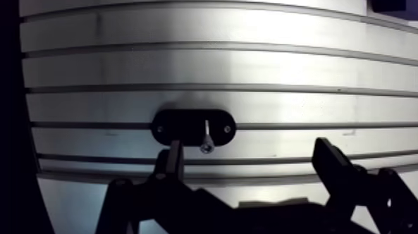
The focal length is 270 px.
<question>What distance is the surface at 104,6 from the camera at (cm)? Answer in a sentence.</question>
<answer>Looking through the camera, the surface at 104,6 is about 29.3 cm away.</answer>
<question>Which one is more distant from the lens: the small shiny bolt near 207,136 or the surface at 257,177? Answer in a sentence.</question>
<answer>From the camera's viewpoint, the farther of the small shiny bolt near 207,136 and the surface at 257,177 is the surface at 257,177.</answer>
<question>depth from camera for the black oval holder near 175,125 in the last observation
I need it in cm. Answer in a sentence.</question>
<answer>The camera sees the black oval holder near 175,125 in the last observation at a depth of 32.4 cm.</answer>
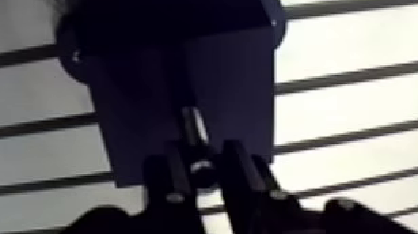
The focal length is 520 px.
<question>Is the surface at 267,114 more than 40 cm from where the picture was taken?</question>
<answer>no</answer>
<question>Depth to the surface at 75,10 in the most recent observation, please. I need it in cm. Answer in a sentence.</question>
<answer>The camera is separated from the surface at 75,10 in the most recent observation by 25.0 cm.</answer>
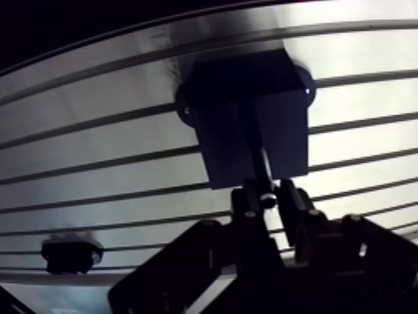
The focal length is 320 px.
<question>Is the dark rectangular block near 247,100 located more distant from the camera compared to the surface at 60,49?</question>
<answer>no</answer>
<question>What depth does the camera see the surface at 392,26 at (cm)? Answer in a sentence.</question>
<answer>The camera sees the surface at 392,26 at a depth of 22.4 cm.</answer>
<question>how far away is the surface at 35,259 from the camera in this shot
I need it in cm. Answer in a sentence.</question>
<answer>The camera sees the surface at 35,259 at a depth of 45.2 cm.</answer>
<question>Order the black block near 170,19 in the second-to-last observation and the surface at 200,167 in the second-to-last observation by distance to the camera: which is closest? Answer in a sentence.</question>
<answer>Comparing the black block near 170,19 in the second-to-last observation and the surface at 200,167 in the second-to-last observation, the smaller distance from the camera belongs to the surface at 200,167 in the second-to-last observation.</answer>
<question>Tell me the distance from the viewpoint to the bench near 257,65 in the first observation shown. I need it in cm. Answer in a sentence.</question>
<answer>As far as I can tell, the bench near 257,65 in the first observation shown is 32.0 cm from the camera.</answer>
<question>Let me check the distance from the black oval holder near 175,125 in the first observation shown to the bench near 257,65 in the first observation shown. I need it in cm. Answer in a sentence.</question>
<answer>In the real scene, the black oval holder near 175,125 in the first observation shown and the bench near 257,65 in the first observation shown are separated by 12.2 cm, point to point.</answer>
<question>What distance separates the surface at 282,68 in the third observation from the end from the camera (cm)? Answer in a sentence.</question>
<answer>The surface at 282,68 in the third observation from the end sits 32.2 cm from the camera.</answer>
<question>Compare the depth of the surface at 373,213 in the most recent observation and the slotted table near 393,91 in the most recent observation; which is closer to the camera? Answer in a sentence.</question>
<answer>Looking at the surface at 373,213 in the most recent observation and the slotted table near 393,91 in the most recent observation, the camera sits closer to the slotted table near 393,91 in the most recent observation.</answer>
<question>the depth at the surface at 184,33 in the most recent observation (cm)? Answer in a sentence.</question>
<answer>The camera is separated from the surface at 184,33 in the most recent observation by 23.3 cm.</answer>
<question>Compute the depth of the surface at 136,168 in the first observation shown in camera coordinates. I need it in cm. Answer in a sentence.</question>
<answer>As far as I can tell, the surface at 136,168 in the first observation shown is 35.6 cm from the camera.</answer>
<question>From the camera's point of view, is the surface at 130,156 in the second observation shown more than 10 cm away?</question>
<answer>yes</answer>
